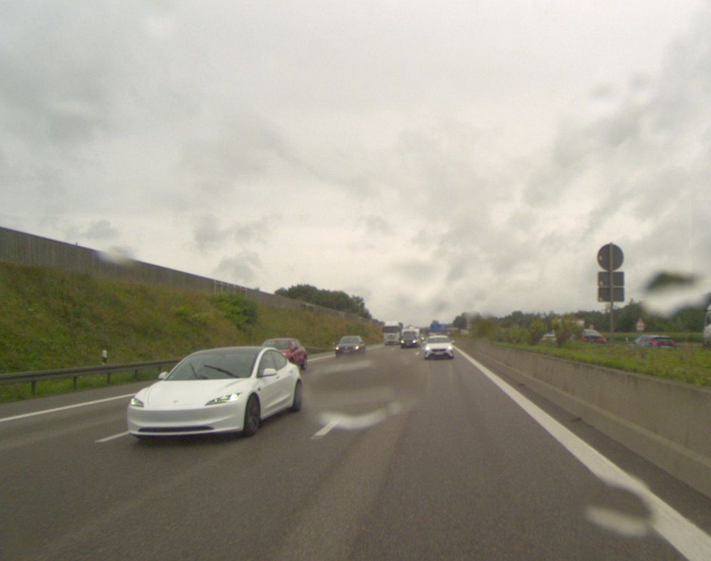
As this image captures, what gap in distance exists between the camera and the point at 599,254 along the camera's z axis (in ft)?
47.3

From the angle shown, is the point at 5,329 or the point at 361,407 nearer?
the point at 361,407

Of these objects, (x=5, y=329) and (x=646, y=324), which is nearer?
(x=5, y=329)

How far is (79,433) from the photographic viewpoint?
11204 millimetres

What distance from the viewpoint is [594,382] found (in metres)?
8.45

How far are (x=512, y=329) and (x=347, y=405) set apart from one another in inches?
943

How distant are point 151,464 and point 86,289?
3329 cm

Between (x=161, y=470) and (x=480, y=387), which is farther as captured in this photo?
(x=480, y=387)

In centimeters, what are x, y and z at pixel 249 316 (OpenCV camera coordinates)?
(-948, 367, 5568)

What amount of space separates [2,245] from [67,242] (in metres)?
5.66

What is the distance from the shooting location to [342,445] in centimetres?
852

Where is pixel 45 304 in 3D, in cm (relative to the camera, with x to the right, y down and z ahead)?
(-1561, 147, 3204)

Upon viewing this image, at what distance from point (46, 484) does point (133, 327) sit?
31.3 metres

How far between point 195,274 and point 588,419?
56172 millimetres

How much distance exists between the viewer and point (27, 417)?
14.1 metres

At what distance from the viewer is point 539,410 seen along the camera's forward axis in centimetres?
1082

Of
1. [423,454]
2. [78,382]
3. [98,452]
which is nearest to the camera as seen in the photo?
[423,454]

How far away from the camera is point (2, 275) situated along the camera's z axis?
31.8m

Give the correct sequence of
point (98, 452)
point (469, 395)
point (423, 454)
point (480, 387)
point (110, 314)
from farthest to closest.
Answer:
point (110, 314) > point (480, 387) > point (469, 395) > point (98, 452) > point (423, 454)

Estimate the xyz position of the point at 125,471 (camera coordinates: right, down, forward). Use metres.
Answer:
(-2.91, 2.54, 7.67)

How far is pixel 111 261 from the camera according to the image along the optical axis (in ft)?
153

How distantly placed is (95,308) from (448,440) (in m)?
31.9

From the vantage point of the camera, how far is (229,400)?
29.2 ft
